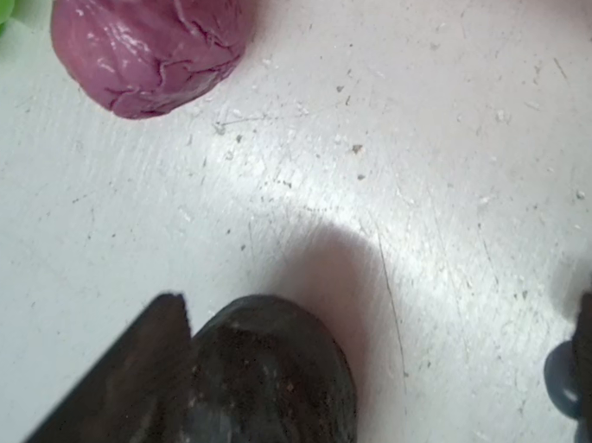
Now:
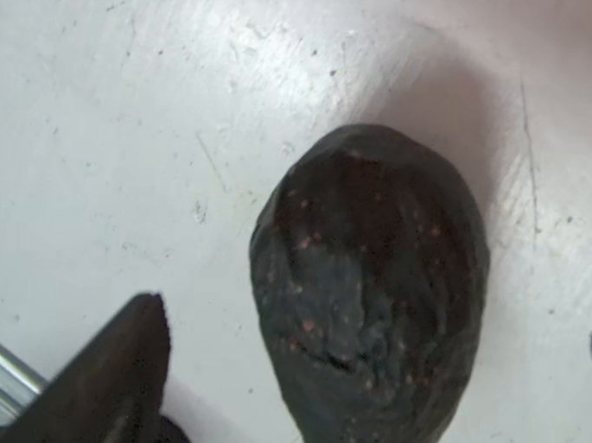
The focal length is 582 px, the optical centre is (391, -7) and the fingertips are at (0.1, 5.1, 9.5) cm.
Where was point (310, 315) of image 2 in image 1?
out of view
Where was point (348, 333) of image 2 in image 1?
out of view
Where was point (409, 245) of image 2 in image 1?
[268, 399]
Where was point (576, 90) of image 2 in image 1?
[420, 256]
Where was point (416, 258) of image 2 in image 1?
[273, 410]
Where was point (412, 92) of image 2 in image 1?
[301, 261]
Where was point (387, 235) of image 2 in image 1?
[251, 392]
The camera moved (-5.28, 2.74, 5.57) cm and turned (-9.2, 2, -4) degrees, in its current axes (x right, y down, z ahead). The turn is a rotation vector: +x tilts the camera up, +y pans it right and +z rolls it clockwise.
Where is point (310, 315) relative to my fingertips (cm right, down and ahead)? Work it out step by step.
In image 1: out of view, so can't triangulate
Depth by eye ≈ 13.1 cm
Right of the camera ≈ -1.8 cm
Down from the camera ≈ 6.8 cm
From the fingertips = (right, down, depth) - fingertips = (-1.8, 6.8, 13.1) - (0.1, 5.1, 9.5) = (-1.9, 1.7, 3.6) cm
Between the fingers? no
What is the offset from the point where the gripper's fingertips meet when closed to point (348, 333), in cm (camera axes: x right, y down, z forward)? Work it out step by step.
In image 1: out of view, so can't triangulate
Depth by eye ≈ 13.0 cm
Right of the camera ≈ -1.0 cm
Down from the camera ≈ 7.1 cm
From the fingertips = (right, down, depth) - fingertips = (-1.0, 7.1, 13.0) - (0.1, 5.1, 9.5) = (-1.1, 2.0, 3.5) cm
Between the fingers? no
